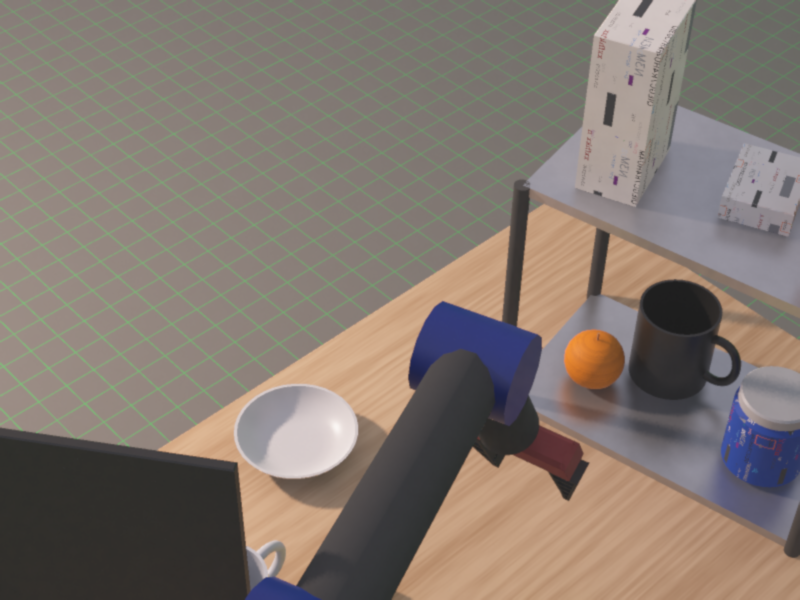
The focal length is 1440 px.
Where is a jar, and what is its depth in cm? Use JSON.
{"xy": [764, 428], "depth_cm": 141.7}
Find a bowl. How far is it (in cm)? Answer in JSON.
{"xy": [296, 431], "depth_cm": 152.9}
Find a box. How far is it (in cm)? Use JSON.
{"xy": [633, 96], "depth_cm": 125.8}
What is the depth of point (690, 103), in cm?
300.6
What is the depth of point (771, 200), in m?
1.305
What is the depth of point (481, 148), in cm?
288.8
